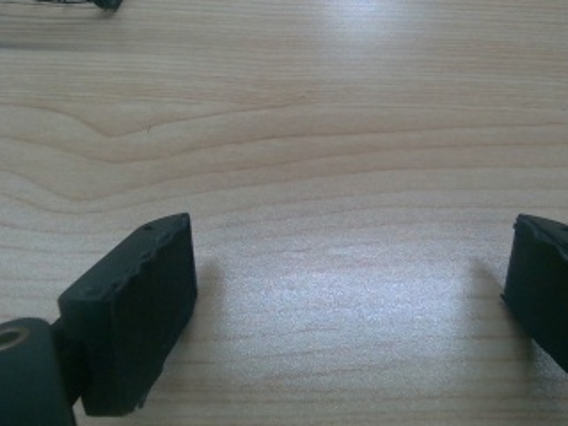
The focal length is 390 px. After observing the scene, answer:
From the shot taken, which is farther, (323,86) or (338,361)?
(323,86)

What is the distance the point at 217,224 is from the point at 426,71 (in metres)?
0.101

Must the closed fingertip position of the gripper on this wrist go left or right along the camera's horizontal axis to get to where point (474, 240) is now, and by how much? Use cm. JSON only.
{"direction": "right", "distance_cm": 4.0}

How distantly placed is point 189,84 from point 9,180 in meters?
0.070

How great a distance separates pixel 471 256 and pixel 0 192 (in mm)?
152

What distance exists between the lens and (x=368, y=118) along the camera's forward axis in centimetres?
14.0

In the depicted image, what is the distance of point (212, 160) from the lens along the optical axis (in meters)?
0.135

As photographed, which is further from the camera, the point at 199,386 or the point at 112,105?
the point at 112,105

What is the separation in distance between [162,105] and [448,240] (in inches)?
4.45

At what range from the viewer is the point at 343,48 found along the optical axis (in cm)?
15.8

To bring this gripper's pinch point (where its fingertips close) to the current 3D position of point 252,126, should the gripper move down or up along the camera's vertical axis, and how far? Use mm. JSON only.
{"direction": "up", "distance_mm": 38}

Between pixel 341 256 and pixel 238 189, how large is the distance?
41 millimetres

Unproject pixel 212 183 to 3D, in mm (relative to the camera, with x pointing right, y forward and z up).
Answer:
(-24, 131, 10)

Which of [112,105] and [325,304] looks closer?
[325,304]

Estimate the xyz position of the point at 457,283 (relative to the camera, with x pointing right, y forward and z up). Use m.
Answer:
(0.050, 0.108, -0.020)

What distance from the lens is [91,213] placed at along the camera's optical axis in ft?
0.421

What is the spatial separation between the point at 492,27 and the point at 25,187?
0.629 ft

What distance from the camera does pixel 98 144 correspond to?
14.2 cm

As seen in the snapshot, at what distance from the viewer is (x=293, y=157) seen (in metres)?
0.134

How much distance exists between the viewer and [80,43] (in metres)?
0.170

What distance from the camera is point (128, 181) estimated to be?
133mm

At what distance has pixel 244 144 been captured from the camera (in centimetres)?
13.8

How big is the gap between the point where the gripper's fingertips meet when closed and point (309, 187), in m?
0.024

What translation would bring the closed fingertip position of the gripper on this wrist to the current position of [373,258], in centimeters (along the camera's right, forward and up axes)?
(0.8, 0.3, -0.7)

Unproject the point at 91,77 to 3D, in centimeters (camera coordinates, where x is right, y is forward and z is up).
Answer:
(-7.6, 15.9, 5.4)
